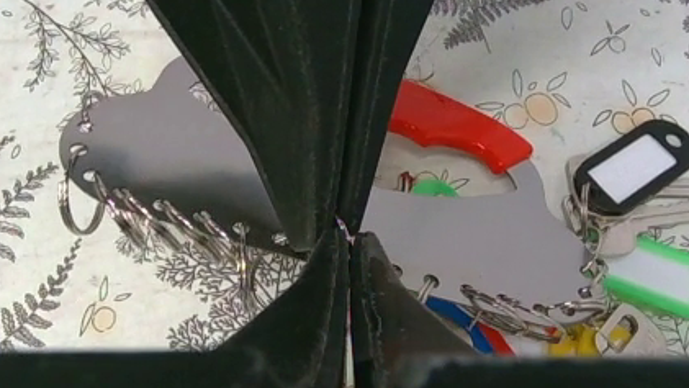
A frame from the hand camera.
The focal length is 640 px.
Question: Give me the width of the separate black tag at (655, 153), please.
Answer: Looks like 2.2 cm.

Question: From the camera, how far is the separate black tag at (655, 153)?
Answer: I'd say 21.8 cm.

